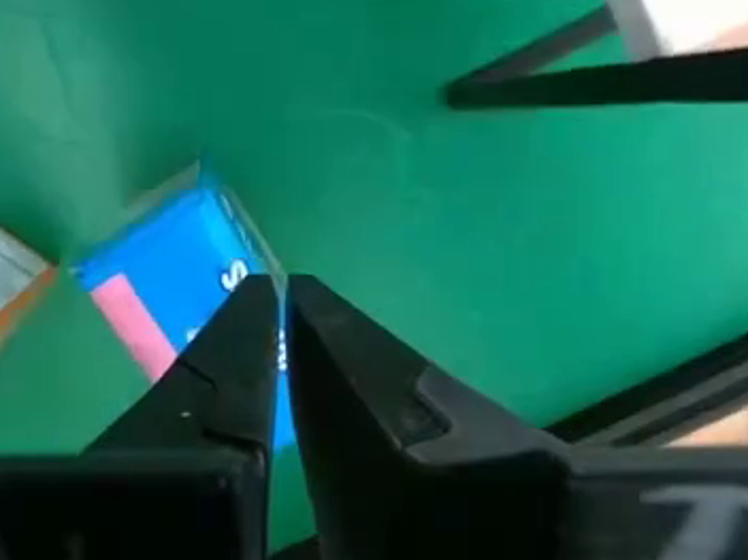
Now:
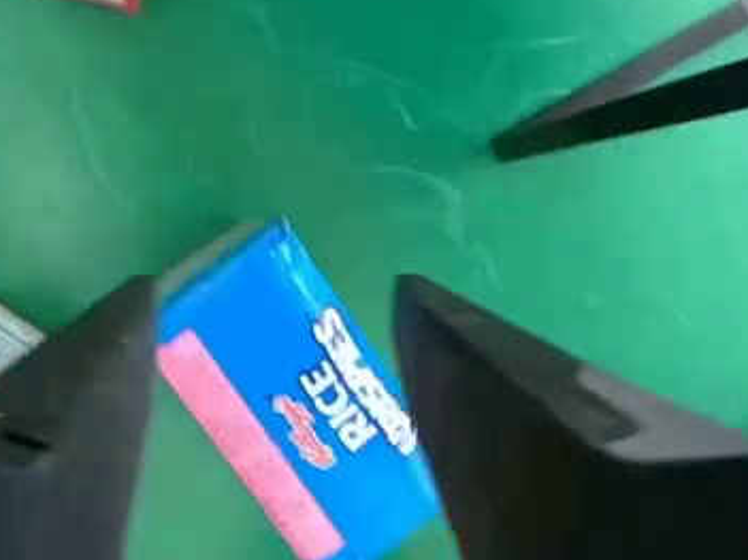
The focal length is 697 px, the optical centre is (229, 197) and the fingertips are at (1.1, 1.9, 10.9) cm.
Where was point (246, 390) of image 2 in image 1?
[164, 324]
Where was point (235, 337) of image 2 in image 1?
[159, 281]
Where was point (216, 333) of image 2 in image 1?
[144, 276]
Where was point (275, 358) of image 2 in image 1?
[189, 300]
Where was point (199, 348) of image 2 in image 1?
[128, 288]
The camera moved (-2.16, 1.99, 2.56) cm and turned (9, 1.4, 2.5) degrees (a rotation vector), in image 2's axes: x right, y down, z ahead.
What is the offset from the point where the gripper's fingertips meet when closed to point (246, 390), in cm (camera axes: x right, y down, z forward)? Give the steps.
Match in image 1: (164, 324)
Lens distortion: small
With the camera's turn undone = (164, 324) rotated by (-9, -1.4, -2.5) degrees = (152, 445)
Shift in x = 152 − 246 = -94 px
Pixels from centre = 152 − 229 = -77 px
Depth = (focal length × move right − pixels from centre × move ahead) / shift = (697 × (-2.16) − (-77) × 2.56) / (-94) = (-1505.52 − (-197.12)) / (-94) = -1308.4 / (-94) = 13.9 cm
Right of the camera = (x − centre x) × depth / focal length = (246 − 229) × 13.9 / 697 = 0.3 cm
Down from the camera = (y − centre y) × depth / focal length = (390 − 197) × 13.9 / 697 = 3.8 cm
Offset = (right, down, depth) − fingertips = (0.3, 3.8, 13.9) − (1.1, 1.9, 10.9) = (-0.8, 1.9, 3.0) cm
If I closed now, would that point be between the fingertips? no
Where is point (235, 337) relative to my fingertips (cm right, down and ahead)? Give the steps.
Match in image 1: (159, 281)
Lens distortion: small
With the camera's turn undone = (159, 281) rotated by (-9, -1.4, -2.5) degrees = (145, 399)
Shift in x = 145 − 235 = -90 px
Pixels from centre = 145 − 229 = -84 px
Depth = (focal length × move right − pixels from centre × move ahead) / shift = (697 × (-2.16) − (-84) × 2.56) / (-90) = (-1505.52 − (-215.04)) / (-90) = -1290.48 / (-90) = 14.3 cm
Right of the camera = (x − centre x) × depth / focal length = (235 − 229) × 14.3 / 697 = 0.1 cm
Down from the camera = (y − centre y) × depth / focal length = (337 − 197) × 14.3 / 697 = 2.9 cm
Offset = (right, down, depth) − fingertips = (0.1, 2.9, 14.3) − (1.1, 1.9, 10.9) = (-1.0, 1.0, 3.4) cm
If I closed now, would that point be between the fingertips? no
